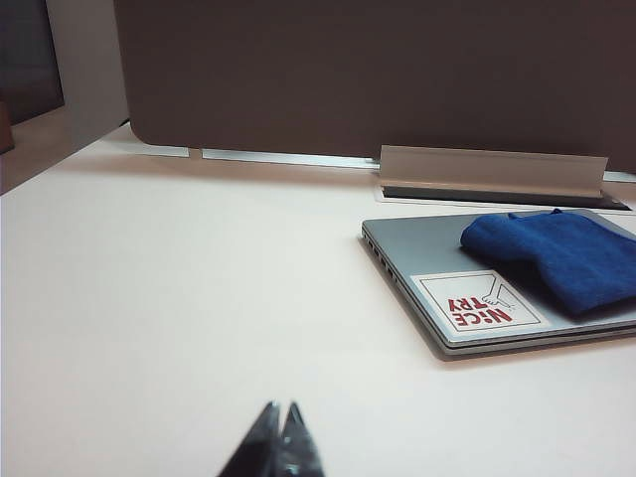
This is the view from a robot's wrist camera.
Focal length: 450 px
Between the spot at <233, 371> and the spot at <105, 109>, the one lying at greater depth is the spot at <105, 109>.
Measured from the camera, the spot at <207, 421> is 29.6 centimetres away.
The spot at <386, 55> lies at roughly 72.4 centimetres from the camera.
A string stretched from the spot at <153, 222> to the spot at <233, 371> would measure 31.2 centimetres.
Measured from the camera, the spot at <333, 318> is 40.5 centimetres away.
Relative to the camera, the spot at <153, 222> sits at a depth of 58.3 centimetres.
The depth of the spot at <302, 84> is 75.7 centimetres.
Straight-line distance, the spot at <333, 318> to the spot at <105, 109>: 177.7 centimetres.
